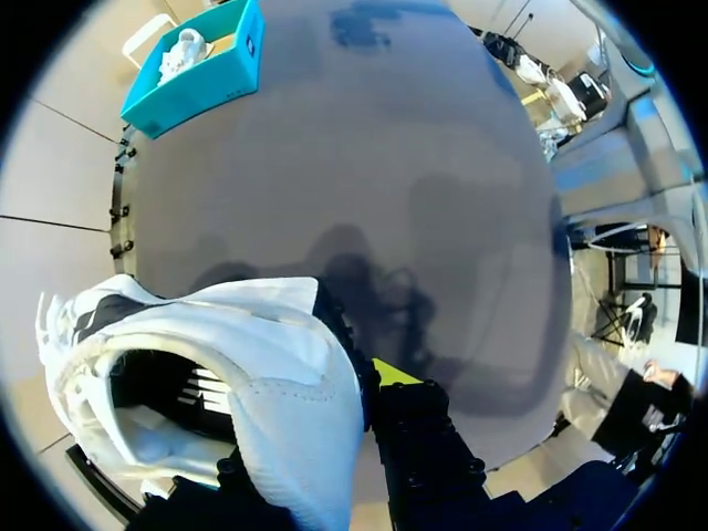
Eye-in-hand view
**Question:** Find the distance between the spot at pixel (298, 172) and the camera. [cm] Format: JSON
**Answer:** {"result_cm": 35.9}

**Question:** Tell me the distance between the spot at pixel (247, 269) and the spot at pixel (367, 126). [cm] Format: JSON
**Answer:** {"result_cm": 32.4}

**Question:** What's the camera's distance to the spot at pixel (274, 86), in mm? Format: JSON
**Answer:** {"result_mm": 356}

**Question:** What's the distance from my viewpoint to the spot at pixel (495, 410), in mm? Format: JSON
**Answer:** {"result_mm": 370}

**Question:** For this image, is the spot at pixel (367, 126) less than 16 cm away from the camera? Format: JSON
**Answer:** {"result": false}

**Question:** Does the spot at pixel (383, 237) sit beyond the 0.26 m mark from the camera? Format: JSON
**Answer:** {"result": true}

